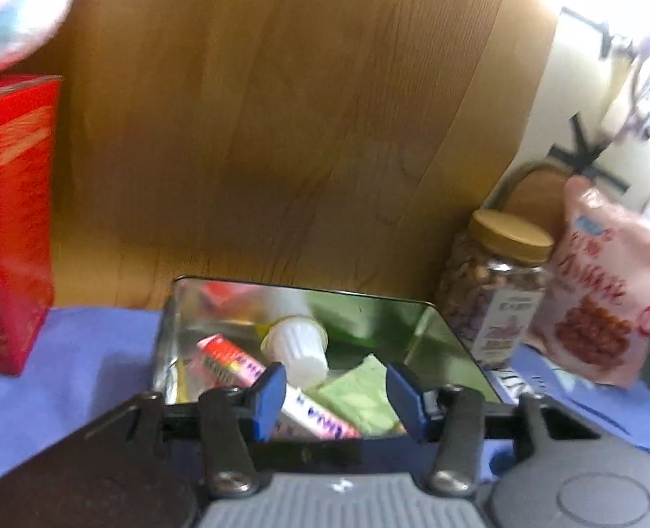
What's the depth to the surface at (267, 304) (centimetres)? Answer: 26.0
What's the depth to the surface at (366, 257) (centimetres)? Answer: 36.5
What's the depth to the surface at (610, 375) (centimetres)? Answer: 35.7
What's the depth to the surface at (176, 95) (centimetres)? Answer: 23.8
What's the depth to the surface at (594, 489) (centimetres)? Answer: 4.4
